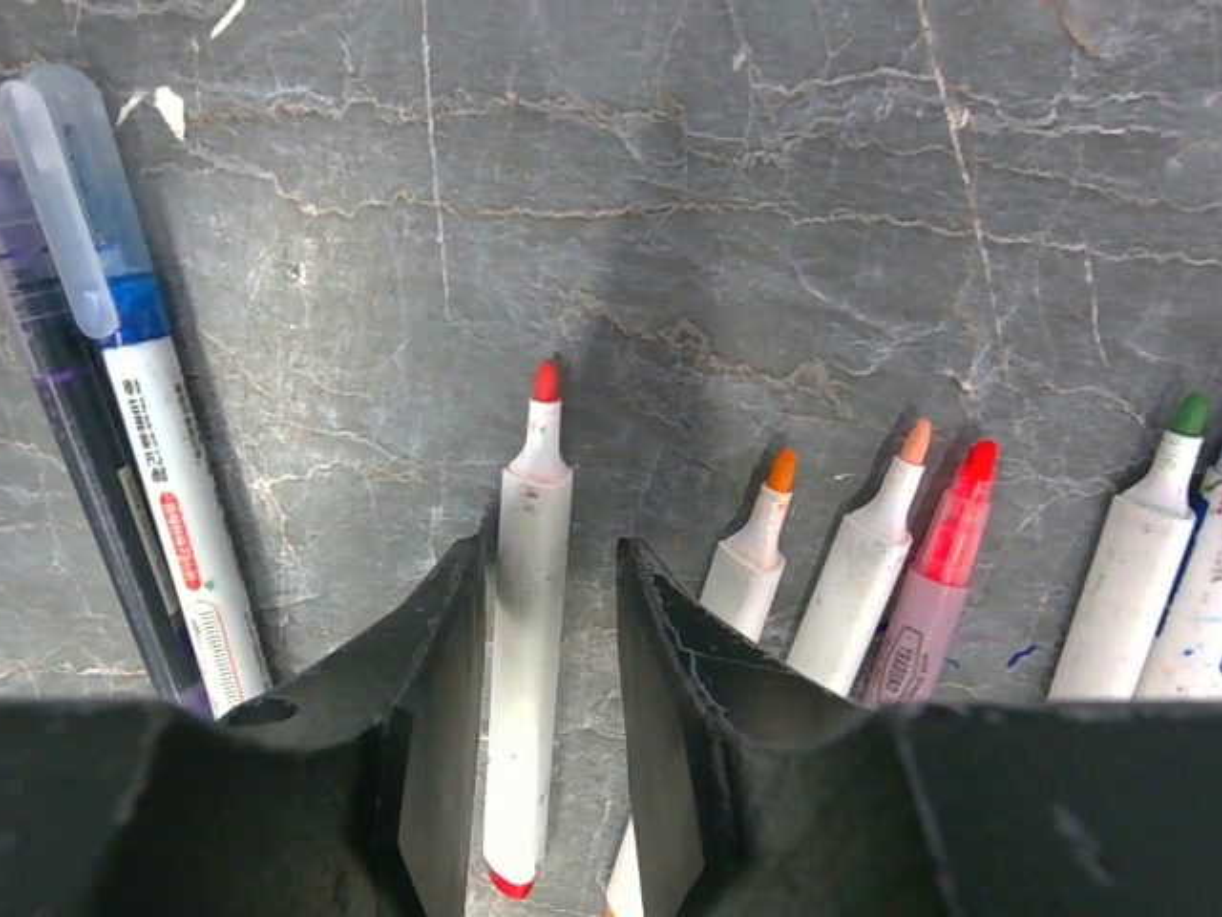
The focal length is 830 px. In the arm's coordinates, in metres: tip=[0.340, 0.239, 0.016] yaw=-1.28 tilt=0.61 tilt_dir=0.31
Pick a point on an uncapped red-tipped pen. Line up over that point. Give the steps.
Uncapped red-tipped pen: at (529, 631)
Where the gripper would land: (552, 553)
Error right in the image ≈ -0.004 m
Error up in the image ≈ -0.013 m
Image right, in the arm's axes = (cos(yaw), sin(yaw)) = (cos(-1.28), sin(-1.28)) = (0.287, -0.958)
Image up, in the arm's axes = (-sin(yaw), cos(yaw)) = (0.958, 0.287)
Move = error right · image right + error up · image up = -0.004 · (0.287, -0.958) + (-0.013) · (0.958, 0.287) = (-0.014, 0.000) m
New position = tip + move = (0.340, 0.239) + (-0.014, 0.000) = (0.326, 0.239) m
Distance to move = √((-0.014)² + 0.000²) = 0.014 m
Lined up before moving (within 0.02 m)? 0.014 < 0.02, so yes
